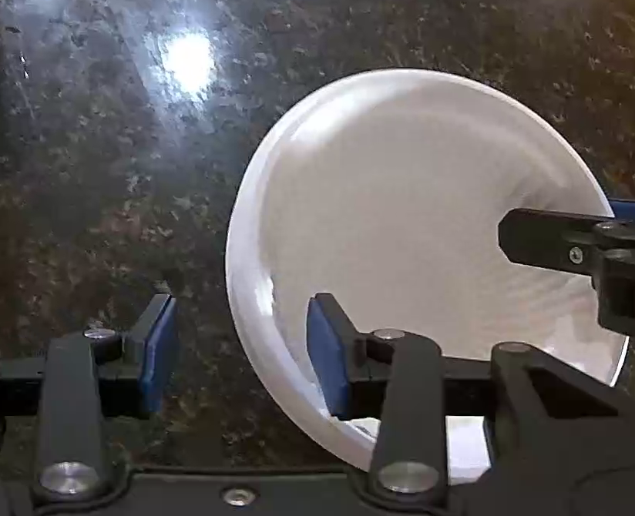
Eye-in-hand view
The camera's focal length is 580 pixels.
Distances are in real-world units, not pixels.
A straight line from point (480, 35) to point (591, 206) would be 0.206 metres long.
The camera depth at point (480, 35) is 0.343 metres.
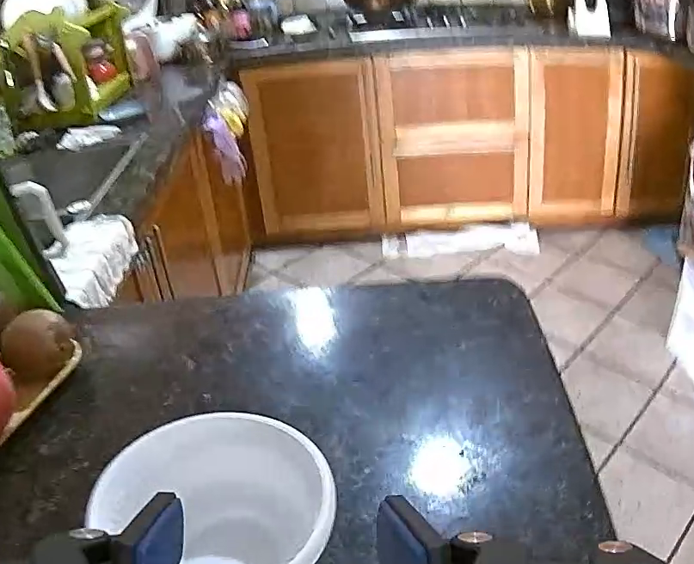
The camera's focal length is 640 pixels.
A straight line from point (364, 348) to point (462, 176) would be 2.200 metres long.
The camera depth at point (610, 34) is 2.264 metres.
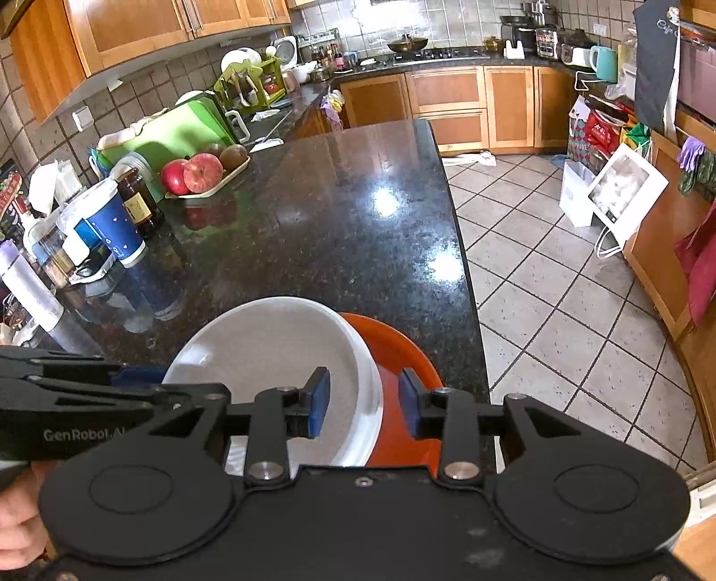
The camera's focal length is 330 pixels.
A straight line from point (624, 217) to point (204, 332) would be 1.518 metres long.
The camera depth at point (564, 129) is 2.206 metres.
